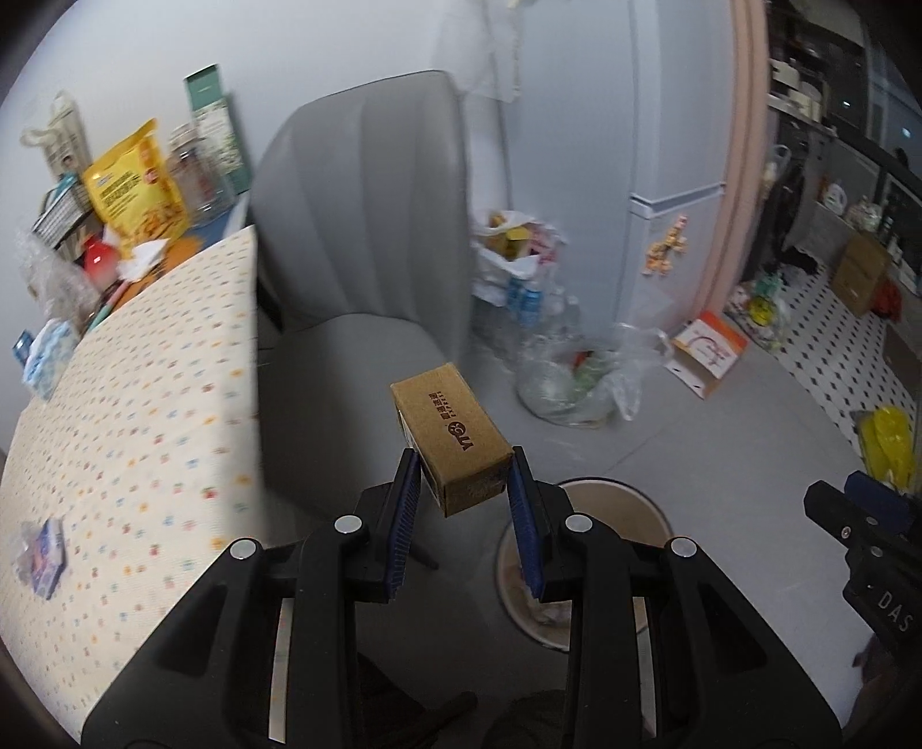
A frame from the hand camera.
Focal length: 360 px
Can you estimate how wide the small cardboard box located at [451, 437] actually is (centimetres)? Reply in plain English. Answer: Best guess: 2.6 cm.
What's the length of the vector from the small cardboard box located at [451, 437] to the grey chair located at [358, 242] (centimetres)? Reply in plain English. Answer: ~61.4 cm
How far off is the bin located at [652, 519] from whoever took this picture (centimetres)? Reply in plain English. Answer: That's 41.1 cm.
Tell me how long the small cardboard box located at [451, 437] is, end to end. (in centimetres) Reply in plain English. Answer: 5.2 cm.
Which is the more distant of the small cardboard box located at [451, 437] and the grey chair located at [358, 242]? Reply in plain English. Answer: the grey chair
